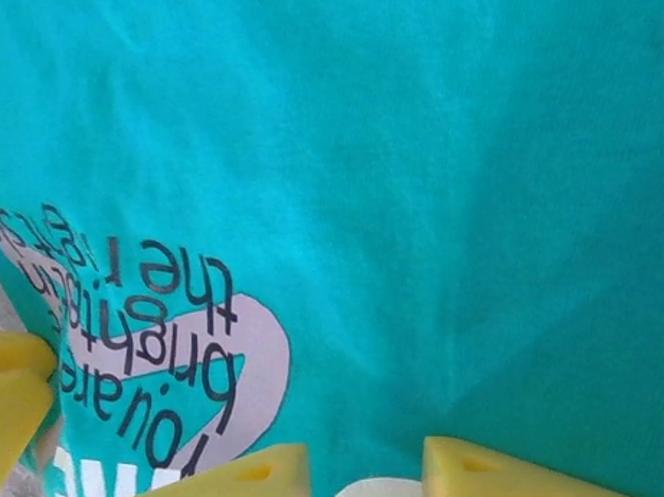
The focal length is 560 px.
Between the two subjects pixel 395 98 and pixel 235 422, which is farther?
pixel 235 422

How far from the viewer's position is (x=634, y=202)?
0.076m

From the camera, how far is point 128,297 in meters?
0.156

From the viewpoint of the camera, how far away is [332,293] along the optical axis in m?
0.110

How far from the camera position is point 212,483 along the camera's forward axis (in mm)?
76

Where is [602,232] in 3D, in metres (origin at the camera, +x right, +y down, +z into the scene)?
(0.039, -0.002, 0.079)

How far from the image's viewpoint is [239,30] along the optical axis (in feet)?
0.398

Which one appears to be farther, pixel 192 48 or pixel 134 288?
pixel 134 288

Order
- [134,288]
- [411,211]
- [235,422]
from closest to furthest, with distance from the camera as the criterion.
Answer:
[411,211]
[235,422]
[134,288]

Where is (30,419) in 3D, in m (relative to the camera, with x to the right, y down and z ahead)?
(-0.097, 0.055, 0.184)

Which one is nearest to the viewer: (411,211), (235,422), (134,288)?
(411,211)

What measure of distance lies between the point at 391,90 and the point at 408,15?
0.013 meters

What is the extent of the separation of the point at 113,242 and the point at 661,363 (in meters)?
0.135

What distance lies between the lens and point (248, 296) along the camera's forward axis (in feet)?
0.412

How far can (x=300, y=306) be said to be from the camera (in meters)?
0.116

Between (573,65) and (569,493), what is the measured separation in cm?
5.8

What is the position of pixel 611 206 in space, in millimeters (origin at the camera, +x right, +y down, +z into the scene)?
(40, -6, 78)

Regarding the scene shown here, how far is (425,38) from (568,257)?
43 mm

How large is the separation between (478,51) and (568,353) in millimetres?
49

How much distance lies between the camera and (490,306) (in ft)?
0.295

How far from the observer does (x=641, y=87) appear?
0.244 ft

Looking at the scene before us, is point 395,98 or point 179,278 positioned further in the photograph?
point 179,278

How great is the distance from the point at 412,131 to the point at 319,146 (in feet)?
0.069
